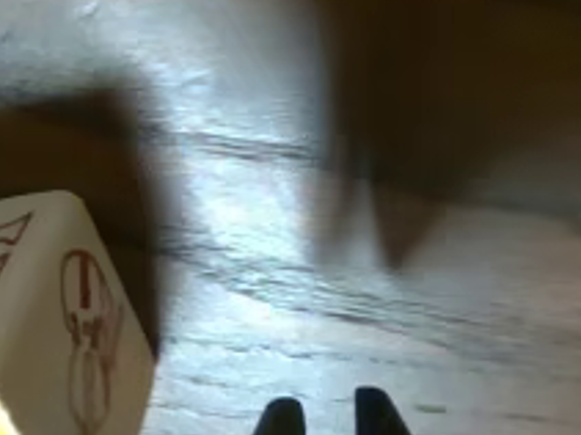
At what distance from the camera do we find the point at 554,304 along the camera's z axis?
0.11 m

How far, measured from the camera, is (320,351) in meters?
0.12

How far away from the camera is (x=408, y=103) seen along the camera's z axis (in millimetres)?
95

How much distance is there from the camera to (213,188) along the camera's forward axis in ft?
0.34

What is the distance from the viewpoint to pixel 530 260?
0.344 ft

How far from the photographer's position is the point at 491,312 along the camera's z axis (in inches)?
4.31

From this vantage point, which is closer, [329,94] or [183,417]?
[329,94]

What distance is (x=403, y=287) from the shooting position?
0.356 feet

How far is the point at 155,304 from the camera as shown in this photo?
11.3cm

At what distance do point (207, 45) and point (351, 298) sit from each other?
3.7 centimetres

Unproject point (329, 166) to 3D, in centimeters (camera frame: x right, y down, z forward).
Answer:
(0.4, -0.6, 10.0)

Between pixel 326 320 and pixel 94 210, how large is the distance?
3.1 centimetres

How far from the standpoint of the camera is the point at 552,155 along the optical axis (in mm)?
97

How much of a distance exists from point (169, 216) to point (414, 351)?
0.04 meters

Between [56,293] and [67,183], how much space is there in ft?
0.05

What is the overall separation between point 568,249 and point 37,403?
0.06 m

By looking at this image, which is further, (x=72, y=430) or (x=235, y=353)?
(x=235, y=353)

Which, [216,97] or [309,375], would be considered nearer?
[216,97]

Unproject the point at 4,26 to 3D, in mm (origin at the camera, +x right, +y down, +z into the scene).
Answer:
(-30, -20, 93)

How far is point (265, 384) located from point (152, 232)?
0.03 meters

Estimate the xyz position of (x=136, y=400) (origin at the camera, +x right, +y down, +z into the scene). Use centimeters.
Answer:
(-1.9, 2.2, 11.0)
